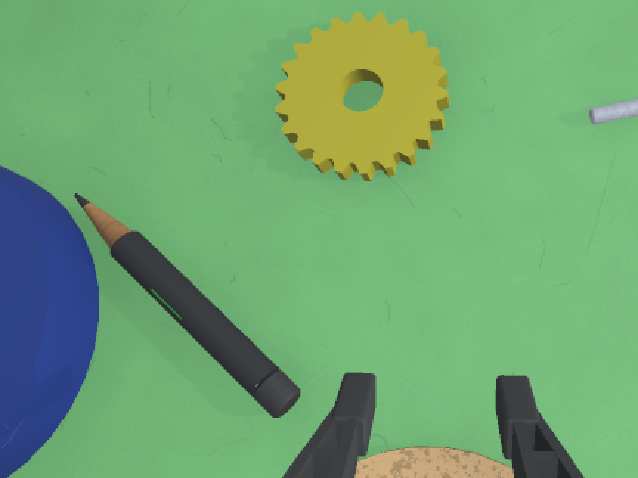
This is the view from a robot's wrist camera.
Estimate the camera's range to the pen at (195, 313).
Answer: 7.7 in
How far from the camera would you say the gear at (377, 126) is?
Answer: 7.8 in
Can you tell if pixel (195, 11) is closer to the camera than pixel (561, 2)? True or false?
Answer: False
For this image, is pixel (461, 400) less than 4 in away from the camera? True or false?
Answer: False
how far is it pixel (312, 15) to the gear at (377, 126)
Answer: 1.9 in
